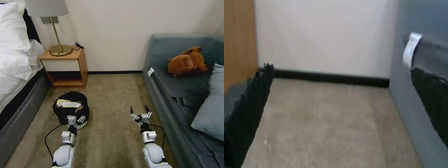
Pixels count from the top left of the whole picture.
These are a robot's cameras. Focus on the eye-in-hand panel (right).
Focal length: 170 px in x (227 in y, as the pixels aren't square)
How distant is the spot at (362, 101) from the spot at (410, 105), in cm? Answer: 28.0 cm.
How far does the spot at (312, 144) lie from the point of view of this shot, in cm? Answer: 61.4 cm.
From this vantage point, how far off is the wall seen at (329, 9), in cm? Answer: 92.9 cm.
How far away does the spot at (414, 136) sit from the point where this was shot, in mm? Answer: 604 mm.
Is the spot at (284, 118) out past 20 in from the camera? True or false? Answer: True.
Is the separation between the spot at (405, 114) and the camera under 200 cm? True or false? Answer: True.
